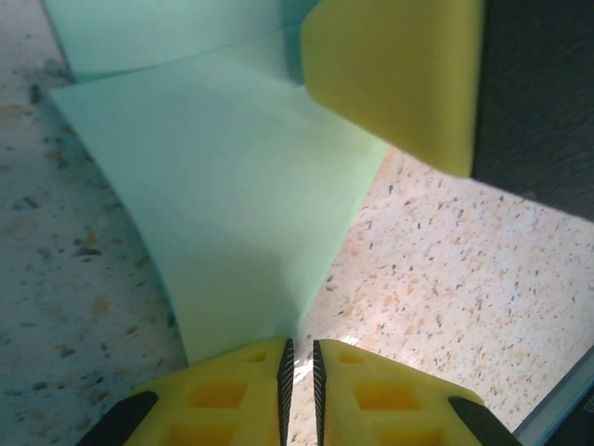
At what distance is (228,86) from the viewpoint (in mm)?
72

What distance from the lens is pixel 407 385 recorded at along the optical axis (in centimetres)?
6.6

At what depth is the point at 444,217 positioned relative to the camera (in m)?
0.120

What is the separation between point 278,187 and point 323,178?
12mm

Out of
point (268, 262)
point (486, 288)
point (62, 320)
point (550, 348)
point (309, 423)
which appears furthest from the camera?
point (550, 348)

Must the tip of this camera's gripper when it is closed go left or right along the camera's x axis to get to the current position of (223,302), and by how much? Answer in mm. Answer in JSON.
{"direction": "left", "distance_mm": 18}

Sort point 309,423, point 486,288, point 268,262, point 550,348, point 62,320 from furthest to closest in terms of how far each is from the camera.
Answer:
point 550,348, point 486,288, point 309,423, point 268,262, point 62,320

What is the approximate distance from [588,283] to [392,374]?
0.215 metres

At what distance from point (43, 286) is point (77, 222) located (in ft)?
0.041

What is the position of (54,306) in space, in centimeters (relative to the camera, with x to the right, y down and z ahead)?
(-4.3, 1.5, 6.3)

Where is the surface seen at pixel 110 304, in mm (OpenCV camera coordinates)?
(-36, 16, 68)

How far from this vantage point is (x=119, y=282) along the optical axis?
0.068 metres

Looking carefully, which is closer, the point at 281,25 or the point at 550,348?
the point at 281,25

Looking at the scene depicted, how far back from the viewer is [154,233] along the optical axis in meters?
0.070

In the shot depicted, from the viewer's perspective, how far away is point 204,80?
69 millimetres

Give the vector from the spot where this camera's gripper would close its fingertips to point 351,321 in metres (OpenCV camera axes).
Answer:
(0.015, -0.005, 0.014)

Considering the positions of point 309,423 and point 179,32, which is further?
point 309,423

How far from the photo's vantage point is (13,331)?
0.199 feet

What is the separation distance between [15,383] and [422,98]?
0.082 meters

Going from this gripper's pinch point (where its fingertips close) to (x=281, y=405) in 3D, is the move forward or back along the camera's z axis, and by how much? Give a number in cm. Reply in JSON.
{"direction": "back", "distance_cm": 1.7}

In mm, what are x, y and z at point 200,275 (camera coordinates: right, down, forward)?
(-20, 11, 77)

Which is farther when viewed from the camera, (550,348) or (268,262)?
(550,348)

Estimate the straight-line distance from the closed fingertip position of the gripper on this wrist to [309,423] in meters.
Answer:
0.029

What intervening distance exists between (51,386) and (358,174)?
0.080 m

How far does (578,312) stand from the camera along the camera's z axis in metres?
0.216

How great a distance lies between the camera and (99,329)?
68mm

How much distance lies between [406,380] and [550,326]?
0.585ft
